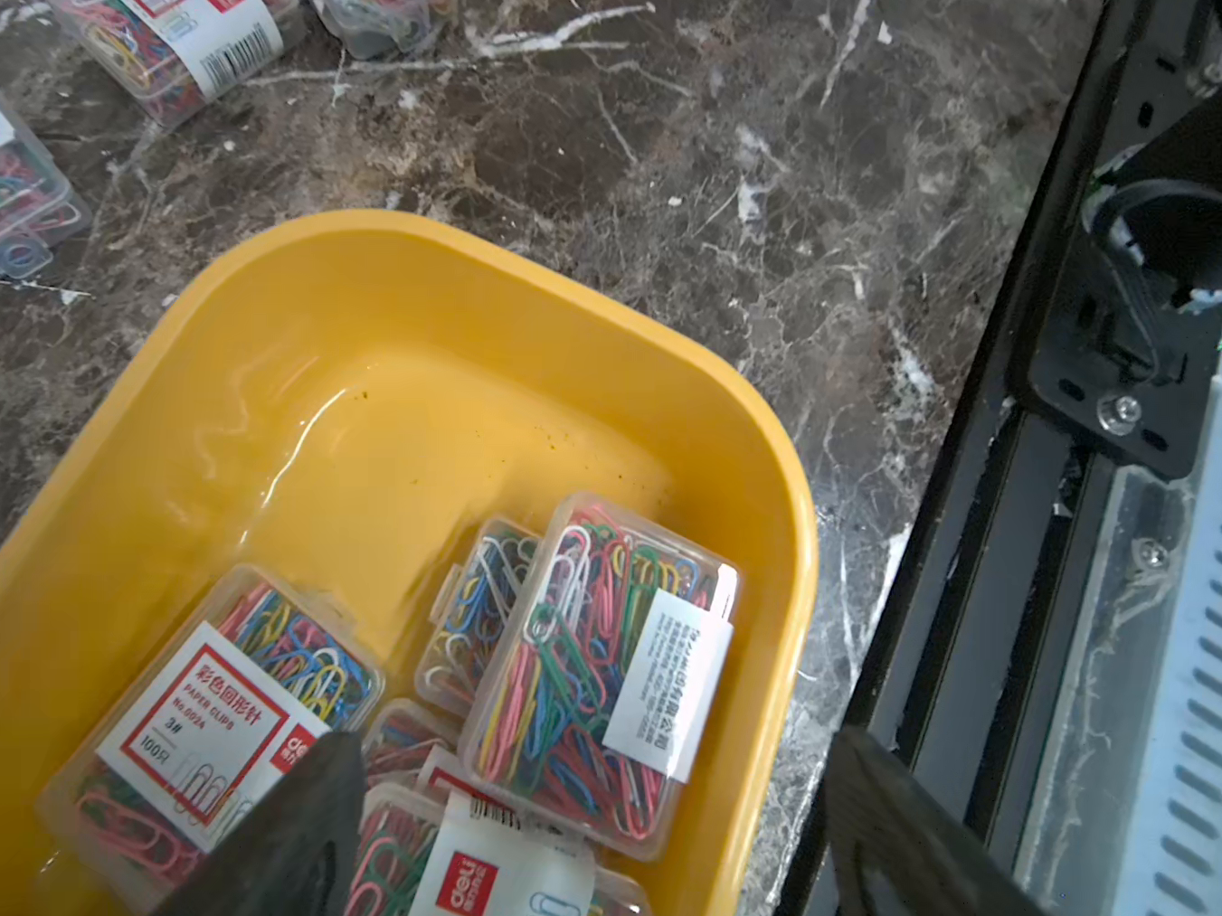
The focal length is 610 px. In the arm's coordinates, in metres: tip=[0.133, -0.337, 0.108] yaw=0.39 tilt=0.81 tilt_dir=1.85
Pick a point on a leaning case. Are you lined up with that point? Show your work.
Leaning case: at (597, 669)
Spot straight below the gripper: (568, 724)
Error right in the picture ~ 0.007 m
Error up in the picture ~ 0.011 m
Picture right, in the arm's axes = (cos(yaw), sin(yaw)) = (cos(0.39), sin(0.39)) = (0.925, 0.380)
Picture up, in the arm's axes = (-sin(yaw), cos(yaw)) = (-0.380, 0.925)
Move = error right * picture right + error up * picture up = 0.007 * (0.925, 0.380) + 0.011 * (-0.380, 0.925) = (0.002, 0.013) m
Target = tip + move = (0.133, -0.337) + (0.002, 0.013) = (0.135, -0.324) m
Distance to move = sqrt(0.002**2 + 0.013**2) = 0.013 m
Lined up (within 0.02 m)? 0.013 < 0.02, so yes
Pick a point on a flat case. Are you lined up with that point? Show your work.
Flat case: at (219, 706)
Spot straight below the gripper: (568, 724)
Error right in the picture ~ -0.086 m
Error up in the picture ~ 0.003 m
Picture right, in the arm's axes = (cos(yaw), sin(yaw)) = (cos(0.39), sin(0.39)) = (0.925, 0.380)
Picture up, in the arm's axes = (-sin(yaw), cos(yaw)) = (-0.380, 0.925)
Move = error right * picture right + error up * picture up = -0.086 * (0.925, 0.380) + 0.003 * (-0.380, 0.925) = (-0.081, -0.030) m
Target = tip + move = (0.133, -0.337) + (-0.081, -0.030) = (0.052, -0.367) m
Distance to move = sqrt((-0.081)**2 + (-0.030)**2) = 0.086 m
Lined up (within 0.02 m)? 0.086 >= 0.02, so no
